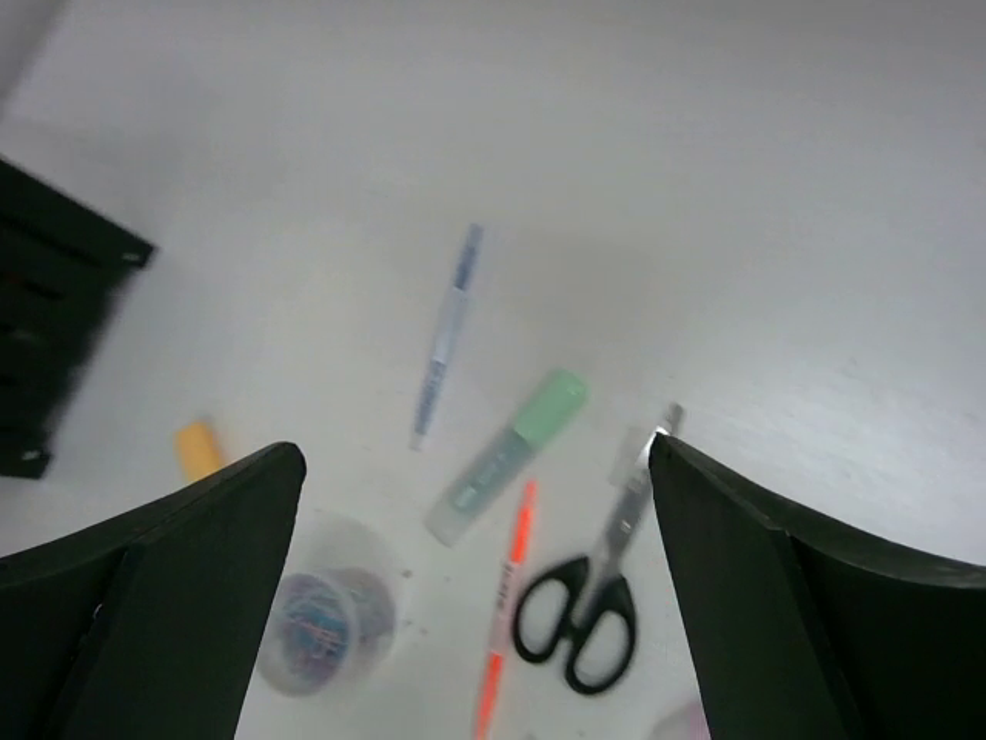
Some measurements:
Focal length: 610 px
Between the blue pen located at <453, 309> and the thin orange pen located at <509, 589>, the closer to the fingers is the thin orange pen.
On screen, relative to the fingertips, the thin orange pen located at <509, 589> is lower.
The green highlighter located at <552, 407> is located 19.3 cm from the end effector's fingertips.
